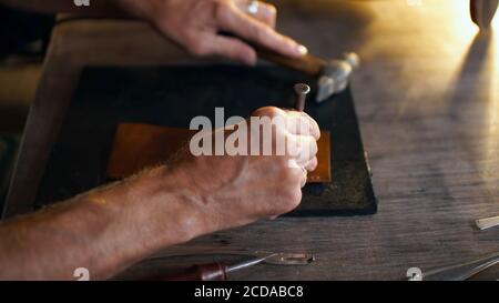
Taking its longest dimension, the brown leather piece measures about 21.0 centimetres.
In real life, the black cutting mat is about 31.1 centimetres long.
